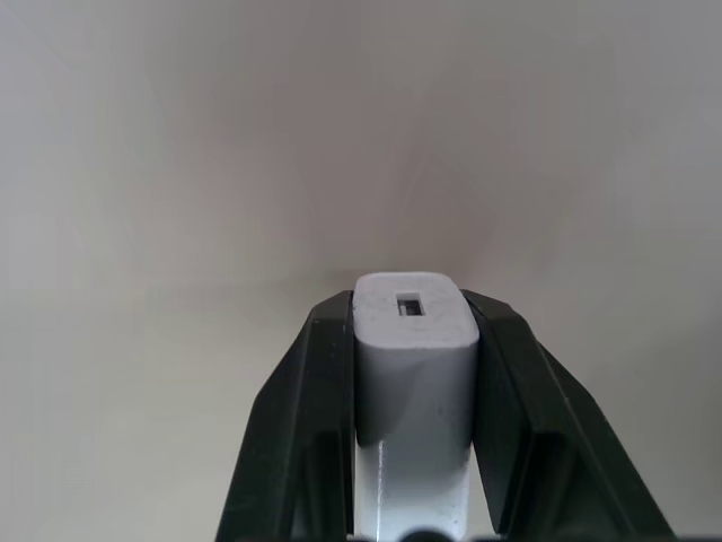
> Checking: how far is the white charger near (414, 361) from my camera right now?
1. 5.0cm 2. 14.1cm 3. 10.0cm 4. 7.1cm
4. 7.1cm
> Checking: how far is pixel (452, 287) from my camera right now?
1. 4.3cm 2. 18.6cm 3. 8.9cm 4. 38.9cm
3. 8.9cm
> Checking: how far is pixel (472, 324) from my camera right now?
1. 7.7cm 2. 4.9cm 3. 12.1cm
1. 7.7cm
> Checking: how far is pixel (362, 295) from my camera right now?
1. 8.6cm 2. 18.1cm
1. 8.6cm
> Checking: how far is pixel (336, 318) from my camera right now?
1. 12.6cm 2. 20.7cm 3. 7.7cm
3. 7.7cm
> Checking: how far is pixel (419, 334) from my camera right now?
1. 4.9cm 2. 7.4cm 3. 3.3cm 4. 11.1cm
2. 7.4cm
